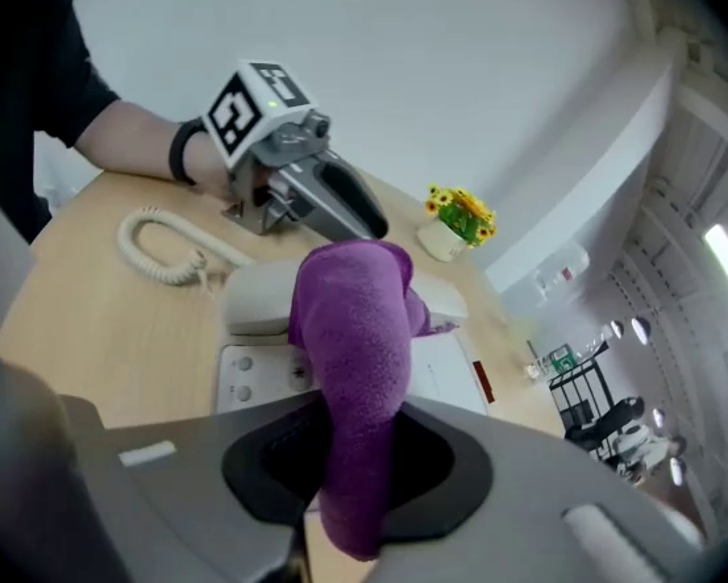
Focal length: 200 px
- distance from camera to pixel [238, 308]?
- 10.8 centimetres from the camera.
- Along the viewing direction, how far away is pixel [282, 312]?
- Pixel [282, 312] sits about 11.0 centimetres away.
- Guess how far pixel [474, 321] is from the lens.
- Somewhere near 39.0 centimetres.
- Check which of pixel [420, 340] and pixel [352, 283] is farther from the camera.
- Pixel [420, 340], I'd say.
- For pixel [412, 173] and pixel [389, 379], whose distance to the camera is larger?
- That would be pixel [412, 173].
